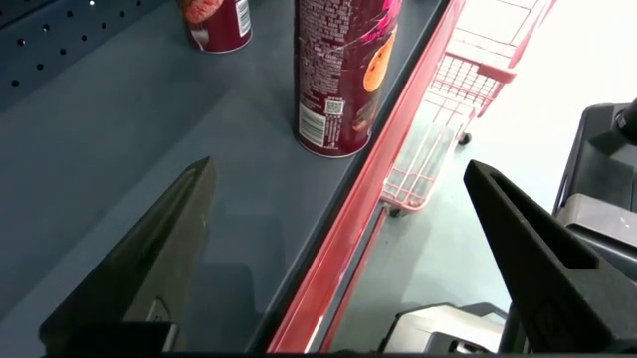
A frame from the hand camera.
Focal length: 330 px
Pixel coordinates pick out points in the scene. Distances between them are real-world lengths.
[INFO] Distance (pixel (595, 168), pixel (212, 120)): 48.8 cm
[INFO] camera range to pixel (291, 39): 34.5 cm
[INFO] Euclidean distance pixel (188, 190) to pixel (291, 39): 29.1 cm
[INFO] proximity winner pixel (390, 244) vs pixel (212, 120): pixel (212, 120)
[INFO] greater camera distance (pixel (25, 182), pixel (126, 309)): pixel (25, 182)
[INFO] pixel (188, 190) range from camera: 10.2 cm
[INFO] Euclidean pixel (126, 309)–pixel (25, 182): 24.8 cm
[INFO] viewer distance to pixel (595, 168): 43.3 cm
